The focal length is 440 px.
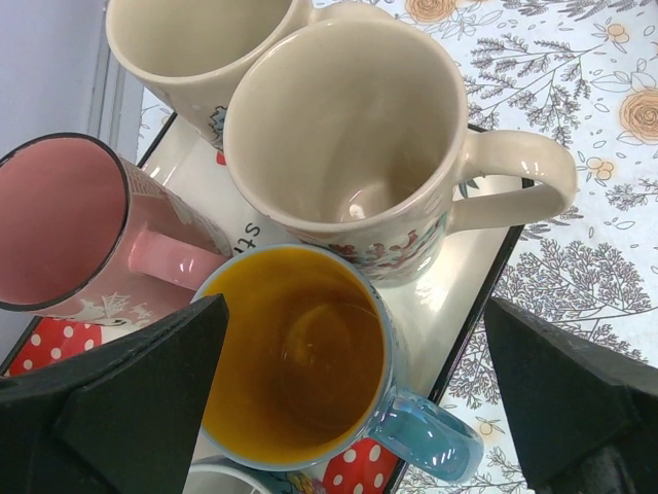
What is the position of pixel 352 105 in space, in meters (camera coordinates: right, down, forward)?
(0.012, -0.070, 0.219)

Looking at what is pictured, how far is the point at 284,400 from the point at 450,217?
0.14 metres

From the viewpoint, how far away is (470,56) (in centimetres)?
32.0

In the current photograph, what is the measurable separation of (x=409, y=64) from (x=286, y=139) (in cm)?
6.6

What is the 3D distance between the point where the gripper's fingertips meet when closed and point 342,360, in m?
0.13

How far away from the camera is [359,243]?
0.554 feet

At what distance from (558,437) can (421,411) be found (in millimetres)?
76

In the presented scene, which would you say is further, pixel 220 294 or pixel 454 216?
pixel 454 216

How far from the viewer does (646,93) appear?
0.28 m

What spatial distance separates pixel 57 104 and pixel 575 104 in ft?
1.41

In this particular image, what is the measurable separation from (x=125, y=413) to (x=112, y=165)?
0.516 ft

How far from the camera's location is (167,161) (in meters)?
0.35

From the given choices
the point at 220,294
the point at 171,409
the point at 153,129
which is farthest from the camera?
the point at 153,129

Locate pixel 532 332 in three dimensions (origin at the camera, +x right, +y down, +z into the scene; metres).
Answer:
(0.050, 0.021, 0.106)

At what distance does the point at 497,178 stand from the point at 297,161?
0.452 feet

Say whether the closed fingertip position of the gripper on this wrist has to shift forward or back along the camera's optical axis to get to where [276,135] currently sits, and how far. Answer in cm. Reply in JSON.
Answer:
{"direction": "forward", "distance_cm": 5.4}

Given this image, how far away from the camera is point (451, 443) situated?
0.521ft

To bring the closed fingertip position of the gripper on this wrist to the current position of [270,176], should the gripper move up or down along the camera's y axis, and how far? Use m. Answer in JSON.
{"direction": "up", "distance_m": 0.052}

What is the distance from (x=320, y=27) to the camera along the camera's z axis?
0.18 m

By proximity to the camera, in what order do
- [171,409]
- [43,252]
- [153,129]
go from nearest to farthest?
1. [171,409]
2. [43,252]
3. [153,129]

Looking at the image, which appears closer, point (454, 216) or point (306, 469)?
point (454, 216)

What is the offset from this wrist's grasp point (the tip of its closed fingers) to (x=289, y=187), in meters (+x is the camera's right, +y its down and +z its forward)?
(-0.027, -0.049, 0.068)

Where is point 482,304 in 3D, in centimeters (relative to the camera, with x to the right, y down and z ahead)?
(8.9, 3.3, 24.9)

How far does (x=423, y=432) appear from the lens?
0.16 m

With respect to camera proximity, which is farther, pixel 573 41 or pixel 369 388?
pixel 573 41

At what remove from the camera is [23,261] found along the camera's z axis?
0.23 meters

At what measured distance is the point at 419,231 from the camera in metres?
0.18
